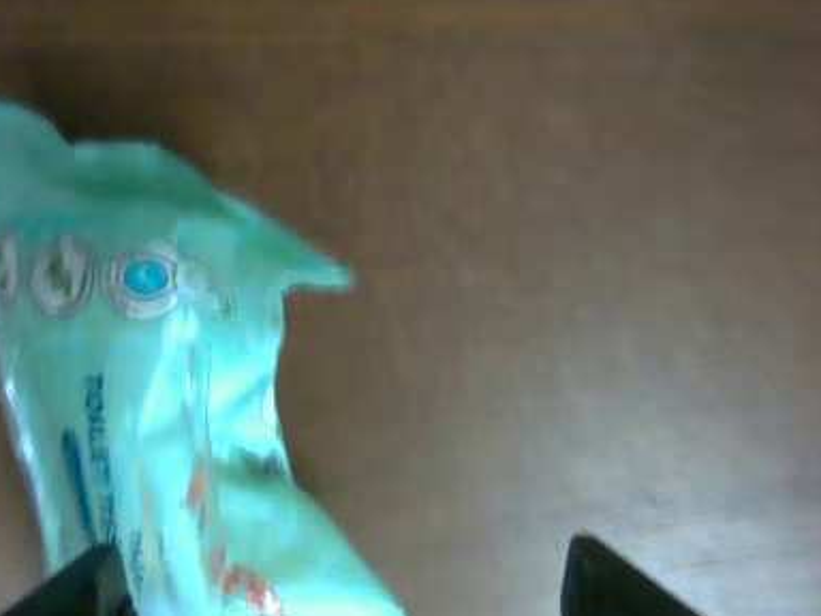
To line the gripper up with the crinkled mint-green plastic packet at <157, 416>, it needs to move 0.03 metres left.
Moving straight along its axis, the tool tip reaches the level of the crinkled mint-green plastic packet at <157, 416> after 0.03 metres.
